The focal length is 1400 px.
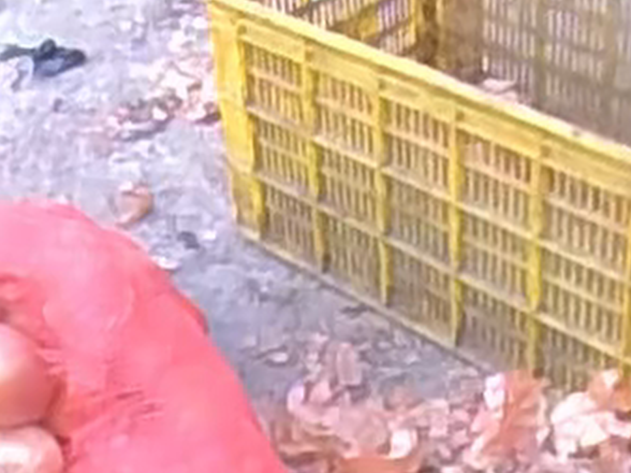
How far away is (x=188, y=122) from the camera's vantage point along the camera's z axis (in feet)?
5.085

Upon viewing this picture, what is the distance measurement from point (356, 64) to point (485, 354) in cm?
27.2

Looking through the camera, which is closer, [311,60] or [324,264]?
[311,60]

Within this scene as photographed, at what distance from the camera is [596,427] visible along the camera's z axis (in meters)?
1.120

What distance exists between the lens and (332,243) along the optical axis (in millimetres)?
1309

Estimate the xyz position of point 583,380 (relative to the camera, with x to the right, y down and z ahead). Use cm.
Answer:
(21.3, 11.5, 113.2)

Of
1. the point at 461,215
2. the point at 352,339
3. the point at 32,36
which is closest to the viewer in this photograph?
the point at 461,215

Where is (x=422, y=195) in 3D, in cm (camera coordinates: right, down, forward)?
(9.0, -3.5, 118.4)

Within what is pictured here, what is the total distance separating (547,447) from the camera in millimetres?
1122

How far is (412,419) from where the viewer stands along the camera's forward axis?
45.97 inches

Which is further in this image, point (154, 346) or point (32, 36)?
point (32, 36)

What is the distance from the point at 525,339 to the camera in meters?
1.161

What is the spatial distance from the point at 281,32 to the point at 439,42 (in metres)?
0.355

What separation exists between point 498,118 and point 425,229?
16.9 centimetres

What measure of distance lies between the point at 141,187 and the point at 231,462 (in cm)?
56.8

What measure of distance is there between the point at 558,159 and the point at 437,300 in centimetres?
23.1

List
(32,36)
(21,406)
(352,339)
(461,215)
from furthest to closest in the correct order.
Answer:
(32,36) → (352,339) → (461,215) → (21,406)

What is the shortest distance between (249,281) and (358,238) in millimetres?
129

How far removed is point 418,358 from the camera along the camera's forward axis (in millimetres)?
1239

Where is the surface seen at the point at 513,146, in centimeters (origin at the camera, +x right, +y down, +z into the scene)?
(14.9, -6.8, 106.4)

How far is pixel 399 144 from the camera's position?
3.824ft

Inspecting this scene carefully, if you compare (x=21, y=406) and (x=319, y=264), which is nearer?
(x=21, y=406)

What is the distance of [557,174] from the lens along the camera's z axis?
41.10 inches
